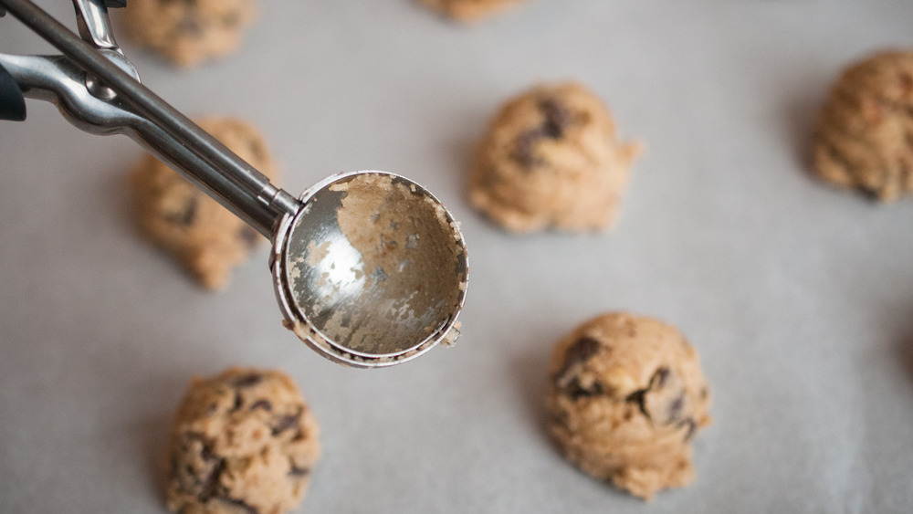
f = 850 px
**Quick one: depth of the raw cookie dough at column 628, row 403, in millimetres? A rough figure will do. Return JSON.**
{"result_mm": 194}

**Please tell me the depth of the blurred dough ball in background at column 198, row 211 as seen from the camera. In millimetres, please. A rough figure will do. Return JSON.**
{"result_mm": 224}

**Tell me how far it is between the blurred dough ball in background at column 198, row 211 and the raw cookie dough at column 628, row 403. In millimetres, please. A rough figure will do. Return JSON.**
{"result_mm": 121}

**how far the point at column 379, row 285 from the point at column 797, row 271
In millimetres, please. A rough figure will do. Return JSON.**
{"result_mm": 136}

**does the camera sit more than 400 mm from the point at column 891, row 435
Return JSON.**
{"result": false}

**Along the viewing direction, how far away is the point at column 797, row 271, in millimetres? A rough figure will do. Return JSON.**
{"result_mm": 236}

**how far apart the point at column 891, row 435 and the point at column 763, row 207
In millimetres, please. A rough figure will do. Return JSON.**
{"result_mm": 72}

